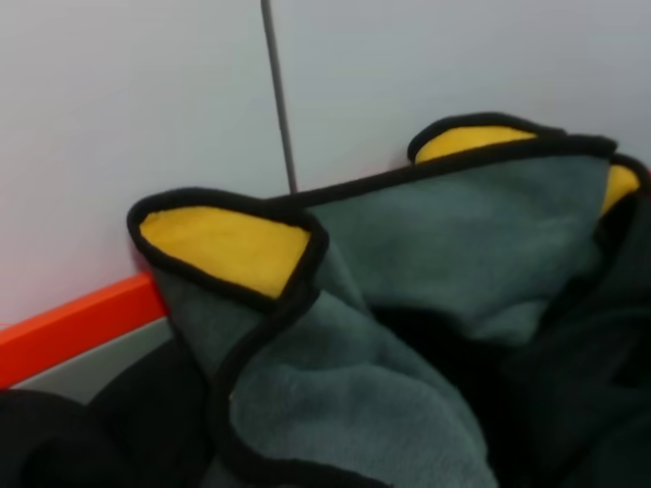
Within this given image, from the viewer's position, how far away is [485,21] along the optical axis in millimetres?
425

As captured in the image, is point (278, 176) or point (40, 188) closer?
point (40, 188)

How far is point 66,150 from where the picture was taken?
30.7 centimetres

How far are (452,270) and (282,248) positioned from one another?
9.8 cm

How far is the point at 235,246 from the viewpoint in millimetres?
347

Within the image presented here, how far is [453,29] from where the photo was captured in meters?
0.412

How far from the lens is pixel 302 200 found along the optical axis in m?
0.373

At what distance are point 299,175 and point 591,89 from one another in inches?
11.40

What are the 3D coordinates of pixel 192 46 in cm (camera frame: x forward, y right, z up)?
(32.0, -6.5, 10.3)

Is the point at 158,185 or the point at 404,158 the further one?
the point at 404,158

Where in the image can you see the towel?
(408, 305)

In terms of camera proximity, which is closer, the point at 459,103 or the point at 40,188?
the point at 40,188

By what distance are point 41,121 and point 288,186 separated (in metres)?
0.150

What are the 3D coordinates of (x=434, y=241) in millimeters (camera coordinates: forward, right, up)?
(360, 67, 3)

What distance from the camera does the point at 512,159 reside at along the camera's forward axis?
0.383 meters

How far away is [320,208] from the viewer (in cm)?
37.2

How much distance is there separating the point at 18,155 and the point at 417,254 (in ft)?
0.700

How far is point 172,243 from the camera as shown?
0.339 meters
